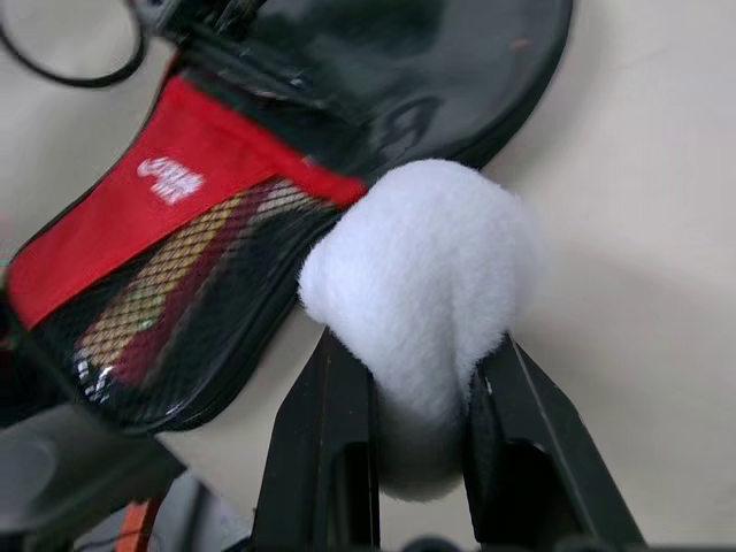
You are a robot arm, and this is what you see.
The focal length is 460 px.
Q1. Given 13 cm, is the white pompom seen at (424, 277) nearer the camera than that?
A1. yes

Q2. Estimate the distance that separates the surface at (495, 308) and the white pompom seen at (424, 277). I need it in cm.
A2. 1.2

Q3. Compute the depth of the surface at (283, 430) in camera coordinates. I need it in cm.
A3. 6.1

